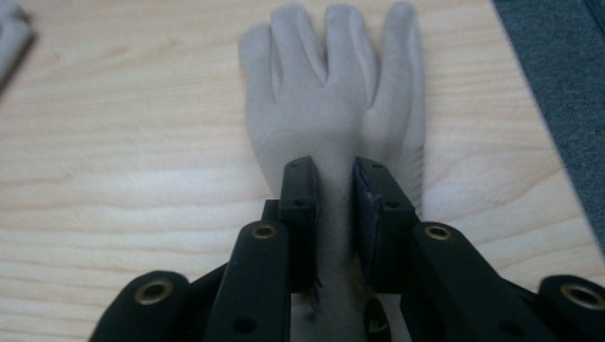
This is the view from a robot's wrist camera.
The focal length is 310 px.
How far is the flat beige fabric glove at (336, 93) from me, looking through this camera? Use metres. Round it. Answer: 0.13
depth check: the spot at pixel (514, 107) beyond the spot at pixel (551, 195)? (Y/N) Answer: Y
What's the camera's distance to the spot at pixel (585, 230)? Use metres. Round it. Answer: 0.11
